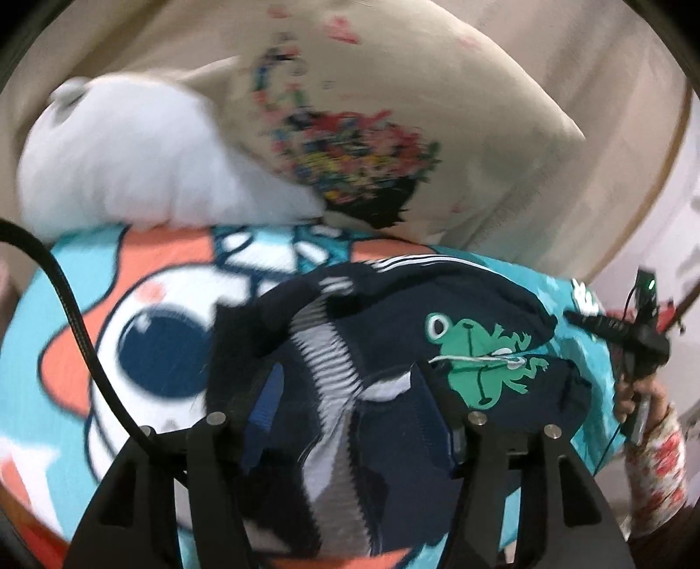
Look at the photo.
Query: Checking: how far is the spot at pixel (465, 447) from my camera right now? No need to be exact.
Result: approximately 6cm
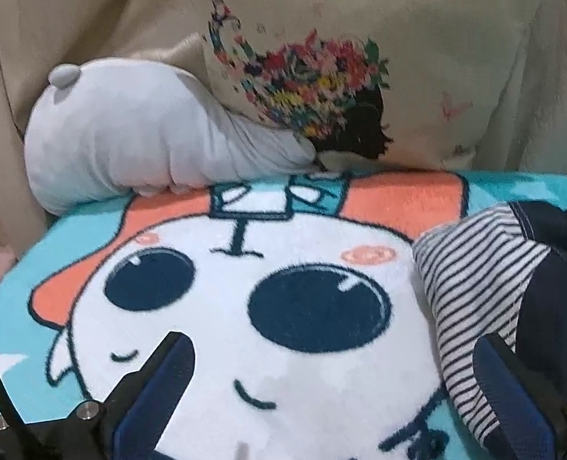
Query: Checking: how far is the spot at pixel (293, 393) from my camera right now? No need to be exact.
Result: approximately 19cm
